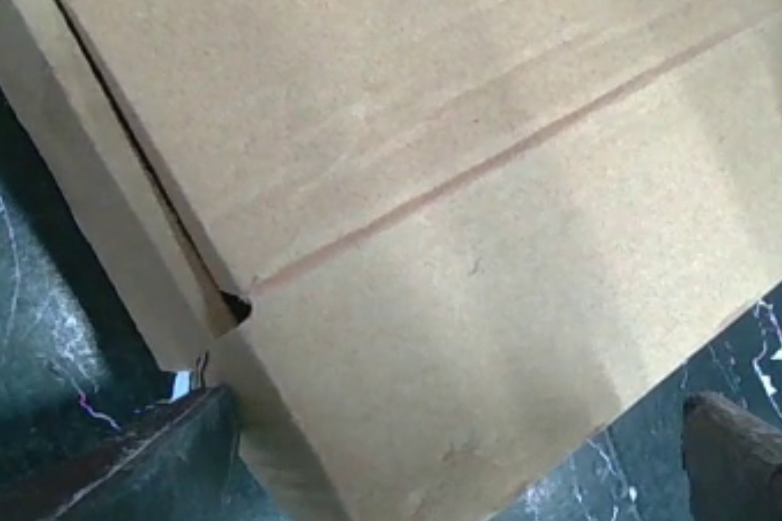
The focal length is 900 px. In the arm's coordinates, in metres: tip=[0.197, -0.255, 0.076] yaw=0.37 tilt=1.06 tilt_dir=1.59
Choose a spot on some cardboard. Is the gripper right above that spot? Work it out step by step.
Cardboard: pixel (474, 54)
Spot straight below the gripper: (453, 410)
Gap right in the image ~ 0.004 m
Gap up in the image ~ 0.063 m
Image right, in the arm's axes = (cos(yaw), sin(yaw)) = (cos(0.37), sin(0.37)) = (0.932, 0.362)
Image up, in the arm's axes = (-sin(yaw), cos(yaw)) = (-0.362, 0.932)
Move = gap right * image right + gap up * image up = 0.004 * (0.932, 0.362) + 0.063 * (-0.362, 0.932) = (-0.019, 0.060) m
New position = tip + move = (0.197, -0.255) + (-0.019, 0.060) = (0.178, -0.195) m
Distance to move = sqrt((-0.019)**2 + 0.060**2) = 0.063 m
Lined up (within 0.02 m)? 0.063 >= 0.02, so no
